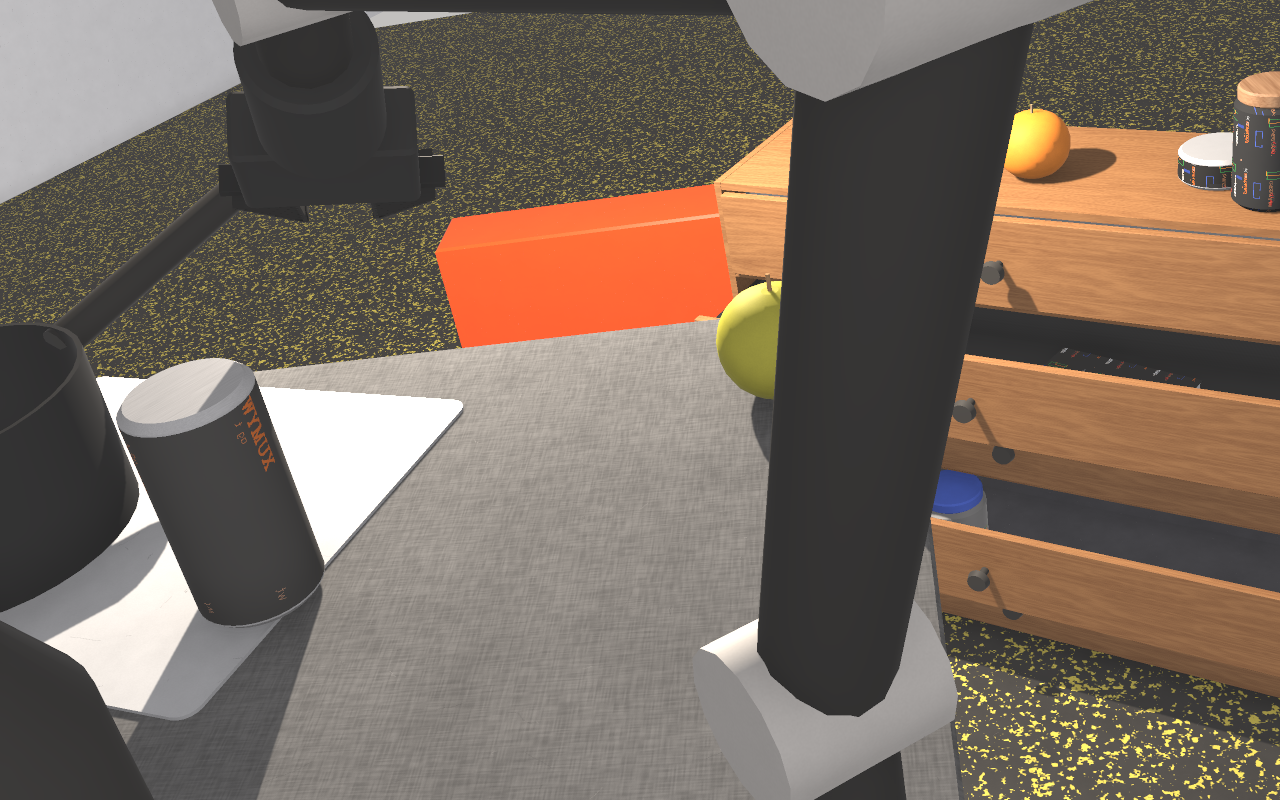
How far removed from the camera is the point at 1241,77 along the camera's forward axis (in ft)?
11.17

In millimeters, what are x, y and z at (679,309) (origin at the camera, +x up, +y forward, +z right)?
(145, 2270, 63)

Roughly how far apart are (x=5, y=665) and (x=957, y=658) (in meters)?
1.74

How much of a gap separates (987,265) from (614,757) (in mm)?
1136

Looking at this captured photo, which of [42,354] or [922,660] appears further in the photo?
[42,354]

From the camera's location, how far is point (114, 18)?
4543mm

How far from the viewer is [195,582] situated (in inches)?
27.27

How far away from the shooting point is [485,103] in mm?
4292

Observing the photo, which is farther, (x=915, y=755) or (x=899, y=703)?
(x=915, y=755)

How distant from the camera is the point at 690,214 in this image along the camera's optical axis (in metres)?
2.19

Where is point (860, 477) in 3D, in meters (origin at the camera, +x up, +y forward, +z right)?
(-0.017, 0.312, 0.048)

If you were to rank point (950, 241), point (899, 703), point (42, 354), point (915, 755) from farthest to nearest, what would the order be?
point (42, 354) → point (915, 755) → point (899, 703) → point (950, 241)

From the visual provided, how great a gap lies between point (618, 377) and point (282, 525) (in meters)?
0.24

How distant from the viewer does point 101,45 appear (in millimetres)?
4520

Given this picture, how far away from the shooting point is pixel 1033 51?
3.81 meters

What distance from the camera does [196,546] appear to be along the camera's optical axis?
0.68 meters

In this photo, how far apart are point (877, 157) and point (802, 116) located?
1.8cm

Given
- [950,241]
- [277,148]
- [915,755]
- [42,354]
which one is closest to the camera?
[950,241]

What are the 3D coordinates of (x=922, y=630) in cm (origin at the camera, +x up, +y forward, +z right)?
(-6.5, 40.0, 8.0)

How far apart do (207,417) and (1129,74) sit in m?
3.34

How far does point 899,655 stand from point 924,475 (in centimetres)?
8.5

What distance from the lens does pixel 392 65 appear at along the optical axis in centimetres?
482.7
